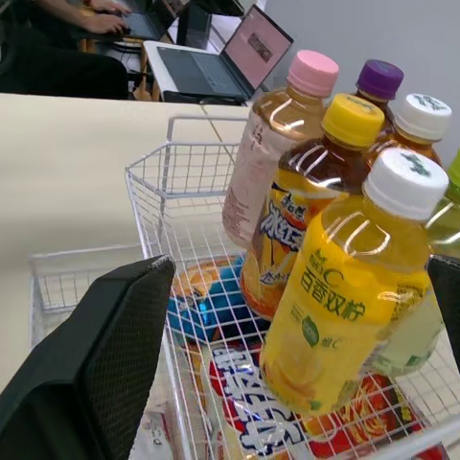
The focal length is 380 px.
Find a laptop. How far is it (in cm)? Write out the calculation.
Position in the image: (231, 74)
Opposite edges: (176, 85), (288, 36)
Size in the image = sqrt((288 - 176)**2 + (85 - 36)**2) = 122 px
Physical size ~ 37.2 cm
Distance from the camera = focal length * physical size / size in the image = 380 * 37.2 / 122 = 115.9 cm
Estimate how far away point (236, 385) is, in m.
0.29
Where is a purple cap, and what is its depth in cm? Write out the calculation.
Position in the image: (380, 79)
Opposite edges: (361, 70), (399, 87)
Size in the image = sqrt((399 - 361)**2 + (87 - 70)**2) = 42 px
Physical size ~ 2.9 cm
Distance from the camera = focal length * physical size / size in the image = 380 * 2.9 / 42 = 26.2 cm
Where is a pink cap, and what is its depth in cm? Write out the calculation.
Position in the image: (312, 72)
Opposite edges: (292, 65), (334, 81)
Size in the image = sqrt((334 - 292)**2 + (81 - 65)**2) = 45 px
Physical size ~ 3.0 cm
Distance from the camera = focal length * physical size / size in the image = 380 * 3.0 / 45 = 25.3 cm
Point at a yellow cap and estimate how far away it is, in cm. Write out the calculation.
Position in the image: (353, 120)
Opposite edges: (328, 109), (377, 132)
Size in the image = sqrt((377 - 328)**2 + (132 - 109)**2) = 54 px
Physical size ~ 2.9 cm
Distance from the camera = focal length * physical size / size in the image = 380 * 2.9 / 54 = 20.4 cm
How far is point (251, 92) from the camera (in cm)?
116.4
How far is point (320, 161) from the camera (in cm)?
20.6
